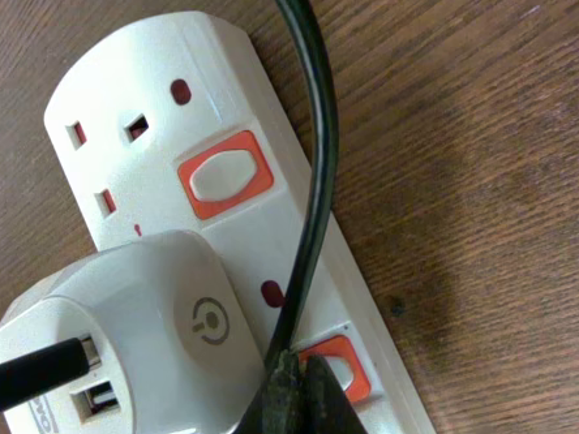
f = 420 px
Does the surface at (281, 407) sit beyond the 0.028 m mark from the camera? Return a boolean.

true

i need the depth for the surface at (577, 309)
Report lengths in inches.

3.8 in

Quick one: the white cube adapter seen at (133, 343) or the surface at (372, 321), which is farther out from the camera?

the surface at (372, 321)

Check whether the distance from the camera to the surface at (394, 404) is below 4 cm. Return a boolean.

false

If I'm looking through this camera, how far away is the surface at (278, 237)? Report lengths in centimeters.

10.2 cm

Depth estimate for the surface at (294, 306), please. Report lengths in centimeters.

9.6 cm

